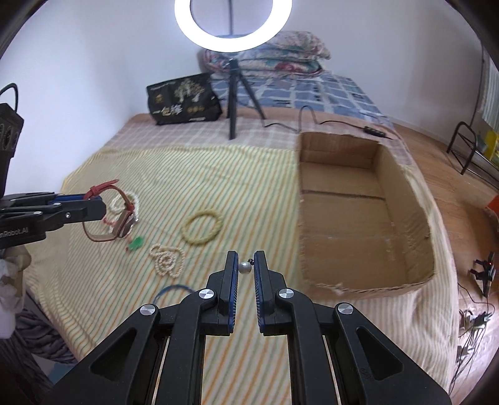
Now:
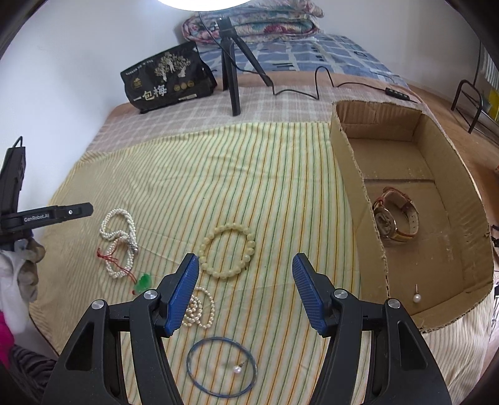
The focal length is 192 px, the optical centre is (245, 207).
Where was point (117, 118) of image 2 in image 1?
[136, 124]
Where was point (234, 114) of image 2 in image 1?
[230, 138]
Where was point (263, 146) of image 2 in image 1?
[244, 163]
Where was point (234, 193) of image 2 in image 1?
[215, 191]
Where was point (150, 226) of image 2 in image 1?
[150, 206]
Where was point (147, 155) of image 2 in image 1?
[158, 158]
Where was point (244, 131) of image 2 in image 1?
[233, 151]
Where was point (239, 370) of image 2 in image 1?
hidden
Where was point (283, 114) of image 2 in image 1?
[266, 142]
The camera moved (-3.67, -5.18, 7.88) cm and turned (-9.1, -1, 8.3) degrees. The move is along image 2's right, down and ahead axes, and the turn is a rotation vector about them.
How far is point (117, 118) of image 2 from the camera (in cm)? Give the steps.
Match in image 1: (136, 124)
Lens distortion: too large to triangulate
Estimated depth ≈ 47.3 cm
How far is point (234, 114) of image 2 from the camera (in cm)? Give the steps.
Match in image 1: (230, 138)
Lens distortion: too large to triangulate
Estimated depth ≈ 33.2 cm
